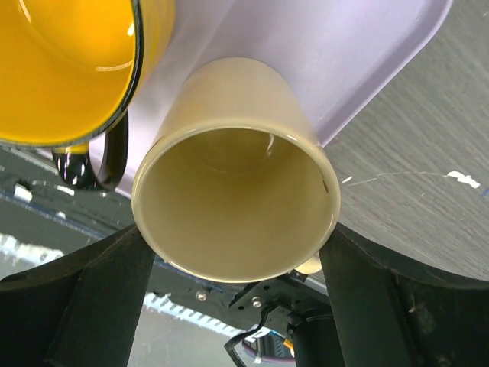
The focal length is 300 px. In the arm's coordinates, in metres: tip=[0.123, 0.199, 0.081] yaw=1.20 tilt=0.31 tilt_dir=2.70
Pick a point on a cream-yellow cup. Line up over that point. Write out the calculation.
Cream-yellow cup: at (238, 207)
Going straight down, the gripper lands at: (235, 166)
Gap right in the picture ~ 0.002 m
Gap up in the picture ~ -0.007 m
Picture right, in the arm's axes = (cos(yaw), sin(yaw)) = (cos(1.20), sin(1.20)) = (0.362, 0.932)
Picture up, in the arm's axes = (-sin(yaw), cos(yaw)) = (-0.932, 0.362)
Move = gap right * picture right + gap up * picture up = 0.002 * (0.362, 0.932) + (-0.007) * (-0.932, 0.362) = (0.007, -0.001) m
Goal = tip + move = (0.123, 0.199) + (0.007, -0.001) = (0.130, 0.198) m
Length of the move = sqrt(0.007**2 + (-0.001)**2) = 0.007 m
Already lined up (within 0.02 m)? 0.007 < 0.02, so yes
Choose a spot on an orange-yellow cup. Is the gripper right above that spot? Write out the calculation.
Orange-yellow cup: at (69, 69)
Going straight down, the gripper lands at: (235, 166)
Gap right in the picture ~ -0.086 m
Gap up in the picture ~ 0.064 m
Picture right, in the arm's axes = (cos(yaw), sin(yaw)) = (cos(1.20), sin(1.20)) = (0.362, 0.932)
Picture up, in the arm's axes = (-sin(yaw), cos(yaw)) = (-0.932, 0.362)
Move = gap right * picture right + gap up * picture up = -0.086 * (0.362, 0.932) + 0.064 * (-0.932, 0.362) = (-0.091, -0.057) m
Goal = tip + move = (0.123, 0.199) + (-0.091, -0.057) = (0.032, 0.142) m
Length of the move = sqrt((-0.091)**2 + (-0.057)**2) = 0.107 m
Lined up (within 0.02 m)? 0.107 >= 0.02, so no
